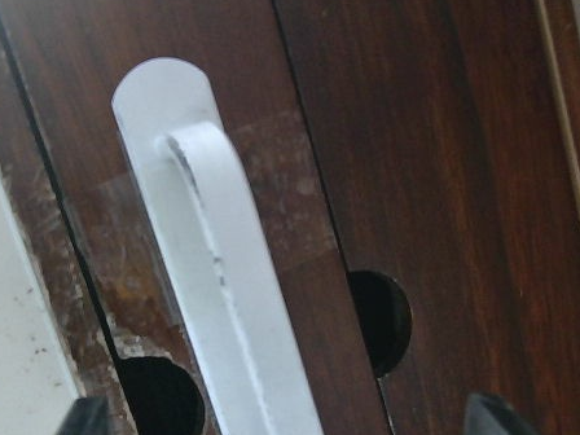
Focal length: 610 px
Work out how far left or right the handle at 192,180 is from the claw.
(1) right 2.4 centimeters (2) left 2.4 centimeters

2

